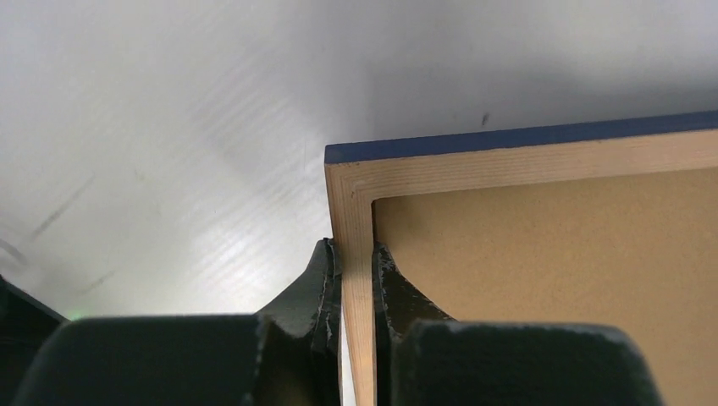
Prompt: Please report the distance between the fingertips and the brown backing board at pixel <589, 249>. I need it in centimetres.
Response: 11 cm

